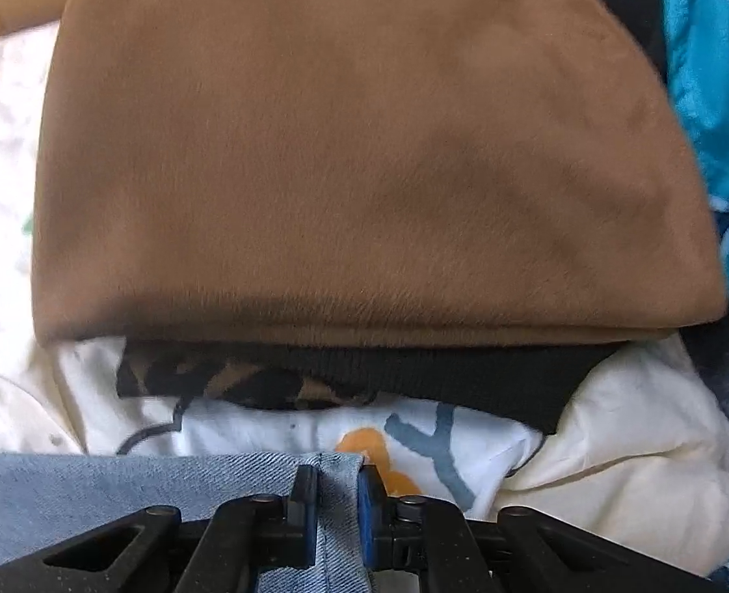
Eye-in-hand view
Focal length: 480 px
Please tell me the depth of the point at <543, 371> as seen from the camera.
About 0.184 metres.

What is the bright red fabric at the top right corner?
That fabric is bright blue, not red.

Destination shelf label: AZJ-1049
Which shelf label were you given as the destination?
AZJ-1049

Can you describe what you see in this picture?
Your black gripper is at the edge of a piece of blue denim-like fabric, with a folded brown cloth item, dark and patterned fabrics, and white and cream bedding-like cloth beyond it.

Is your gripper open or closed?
It is closed or nearly closed, with its jaws pinching the edge of some blue denim-like fabric.

